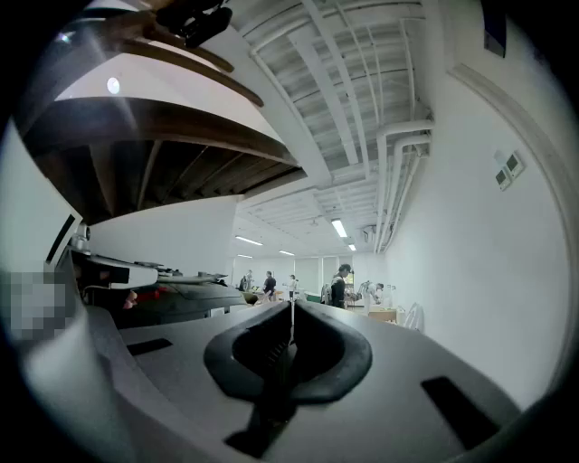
3D distance between the surface at (377,266) and the surface at (396,242) (centimetres)	223
the surface at (377,266) distance from lens (centimetres)	493
the surface at (314,146) camera depth (centimetres)	127
the surface at (197,155) z distance from camera (centimetres)	68
the surface at (396,242) camera depth (centimetres)	311
the surface at (255,162) ↔ the surface at (317,152) distance (centimetres)	68
